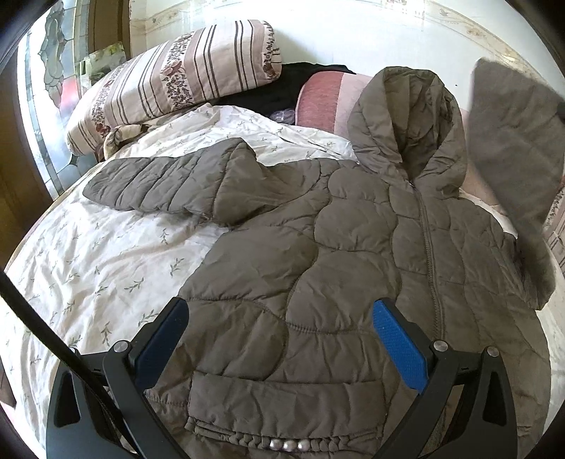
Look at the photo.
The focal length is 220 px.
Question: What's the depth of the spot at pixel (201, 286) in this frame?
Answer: 18.2 cm

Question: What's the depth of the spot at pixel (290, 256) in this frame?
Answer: 21.0 cm

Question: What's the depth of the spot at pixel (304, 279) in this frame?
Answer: 19.6 cm

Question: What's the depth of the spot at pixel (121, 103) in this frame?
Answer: 40.0 cm

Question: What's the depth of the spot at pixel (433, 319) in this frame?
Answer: 17.1 cm

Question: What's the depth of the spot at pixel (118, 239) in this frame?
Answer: 24.6 cm

